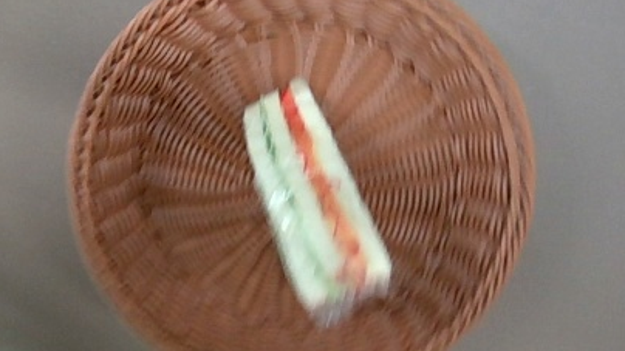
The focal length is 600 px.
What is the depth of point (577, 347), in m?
0.446
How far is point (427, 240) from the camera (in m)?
0.421
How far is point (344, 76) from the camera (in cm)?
39.4
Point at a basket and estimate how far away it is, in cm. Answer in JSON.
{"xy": [153, 166], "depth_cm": 42.9}
